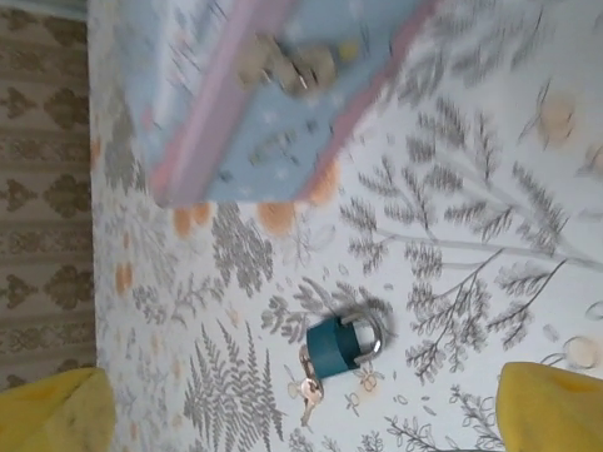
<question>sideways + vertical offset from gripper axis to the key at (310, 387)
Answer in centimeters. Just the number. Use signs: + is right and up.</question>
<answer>+0.6, -11.6</answer>
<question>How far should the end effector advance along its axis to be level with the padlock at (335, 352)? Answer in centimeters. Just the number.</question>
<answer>9.5</answer>
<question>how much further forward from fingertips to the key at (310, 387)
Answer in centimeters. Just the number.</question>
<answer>11.3</answer>
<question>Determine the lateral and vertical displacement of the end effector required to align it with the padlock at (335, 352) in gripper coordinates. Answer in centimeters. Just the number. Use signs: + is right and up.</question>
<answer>+1.6, -7.7</answer>
